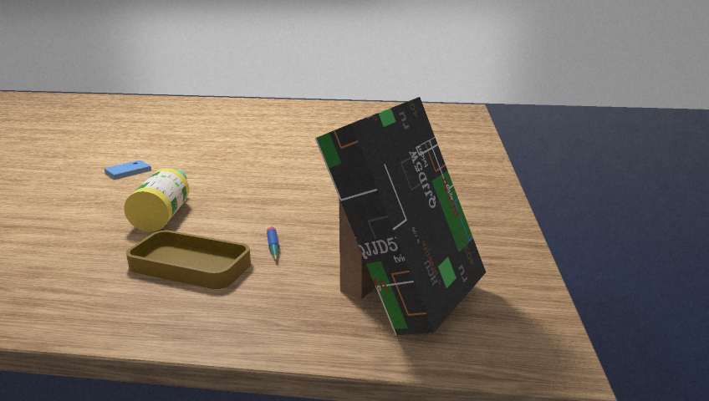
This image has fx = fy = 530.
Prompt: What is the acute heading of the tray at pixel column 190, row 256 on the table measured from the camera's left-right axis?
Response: approximately 19 deg

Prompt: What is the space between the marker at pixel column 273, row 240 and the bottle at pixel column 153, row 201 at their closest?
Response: approximately 14.4 cm

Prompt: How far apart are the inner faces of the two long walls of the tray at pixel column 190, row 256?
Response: approximately 6.9 cm

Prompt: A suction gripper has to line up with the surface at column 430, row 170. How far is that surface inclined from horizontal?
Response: approximately 63 deg

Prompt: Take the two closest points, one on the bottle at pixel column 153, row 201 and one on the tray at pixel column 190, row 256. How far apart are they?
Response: approximately 3.9 cm

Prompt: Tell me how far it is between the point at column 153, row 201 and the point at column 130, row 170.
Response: approximately 27.4 cm

